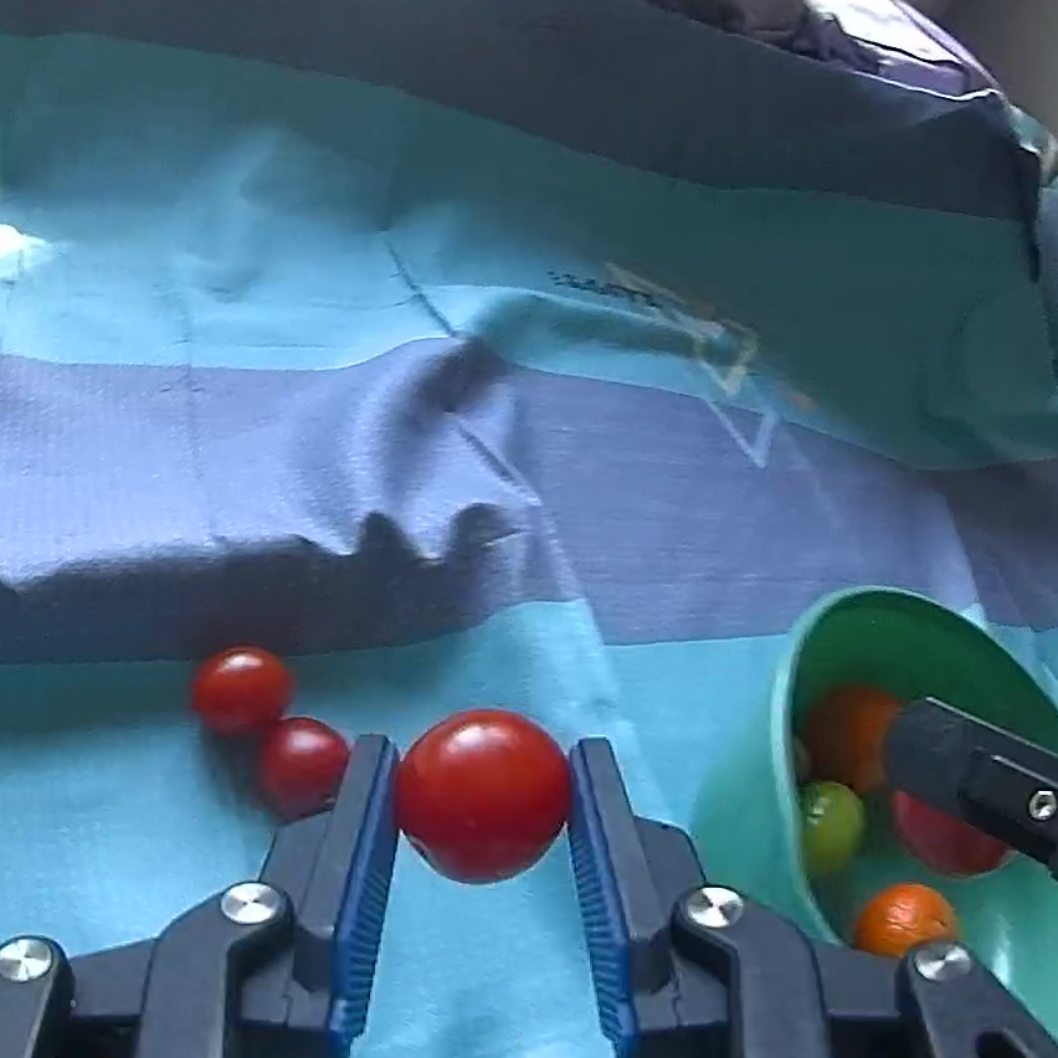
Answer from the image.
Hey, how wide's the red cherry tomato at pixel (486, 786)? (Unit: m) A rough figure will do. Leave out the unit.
0.03
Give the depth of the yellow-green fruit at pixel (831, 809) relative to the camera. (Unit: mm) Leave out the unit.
238
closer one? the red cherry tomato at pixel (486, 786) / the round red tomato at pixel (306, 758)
red cherry tomato
